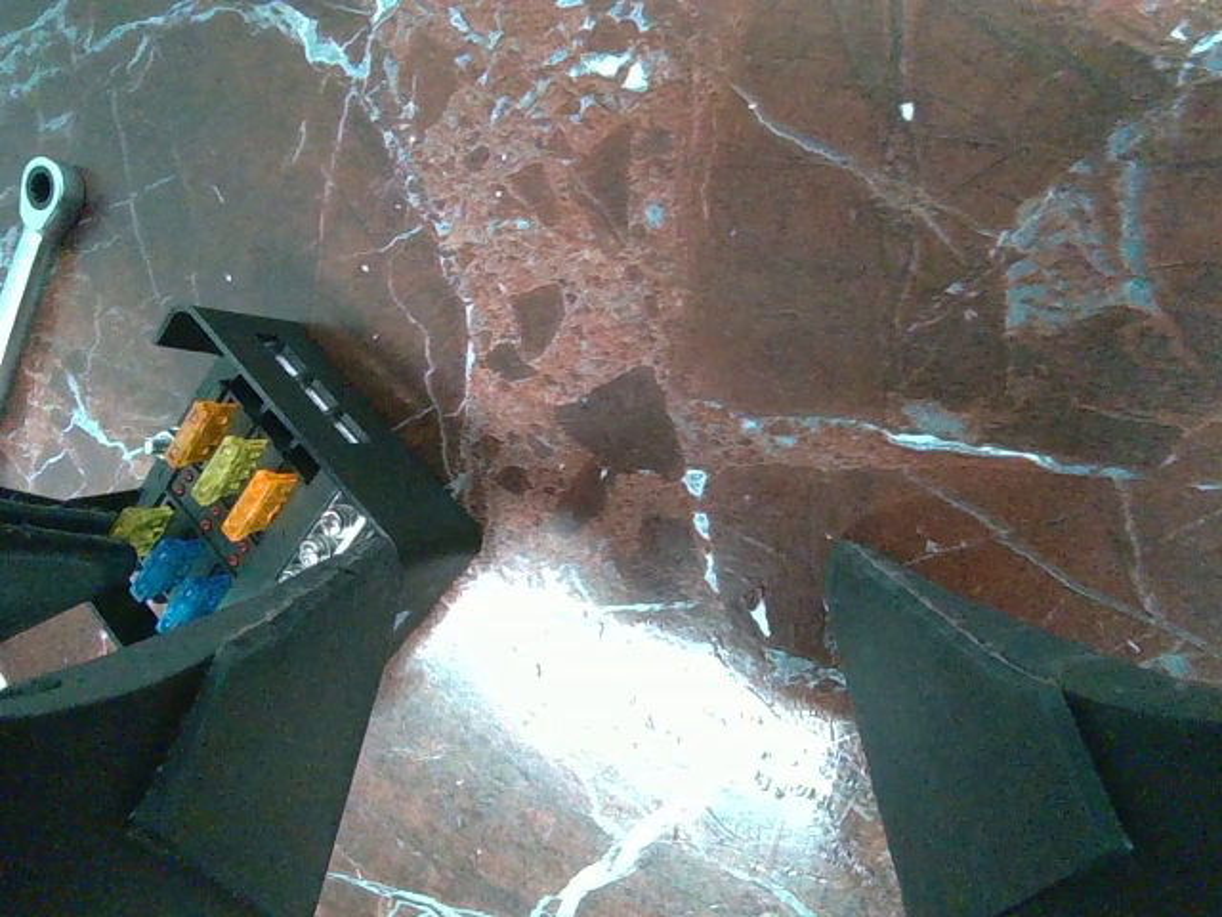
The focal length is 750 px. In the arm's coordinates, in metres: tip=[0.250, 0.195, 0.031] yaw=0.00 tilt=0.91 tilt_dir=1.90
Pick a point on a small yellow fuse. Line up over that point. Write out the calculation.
Small yellow fuse: pixel (226, 472)
Where the gripper would land: (629, 541)
Offset right in the picture ≈ -0.087 m
Offset up in the picture ≈ 0.015 m
Picture right, in the arm's axes = (cos(yaw), sin(yaw)) = (cos(0.00), sin(0.00)) = (1.000, 0.000)
Picture up, in the arm's axes = (-sin(yaw), cos(yaw)) = (0.000, 1.000)
Move = offset right · picture right + offset up · picture up = -0.087 · (1.000, 0.000) + 0.015 · (0.000, 1.000) = (-0.087, 0.015) m
Goal = tip + move = (0.250, 0.195) + (-0.087, 0.015) = (0.163, 0.210) m
Length of the move = √((-0.087)² + 0.015²) = 0.088 m
Already lined up (within 0.02 m)? 0.088 ≥ 0.02, so no
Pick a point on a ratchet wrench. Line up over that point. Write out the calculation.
Ratchet wrench: pixel (52, 186)
Where the gripper would land: (629, 541)
Offset right in the picture ≈ -0.184 m
Offset up in the picture ≈ 0.100 m
Picture right, in the arm's axes = (cos(yaw), sin(yaw)) = (cos(0.00), sin(0.00)) = (1.000, 0.000)
Picture up, in the arm's axes = (-sin(yaw), cos(yaw)) = (0.000, 1.000)
Move = offset right · picture right + offset up · picture up = -0.184 · (1.000, 0.000) + 0.100 · (0.000, 1.000) = (-0.184, 0.100) m
Goal = tip + move = (0.250, 0.195) + (-0.184, 0.100) = (0.066, 0.295) m
Length of the move = √((-0.184)² + 0.100²) = 0.209 m
Already lined up (within 0.02 m)? 0.209 ≥ 0.02, so no
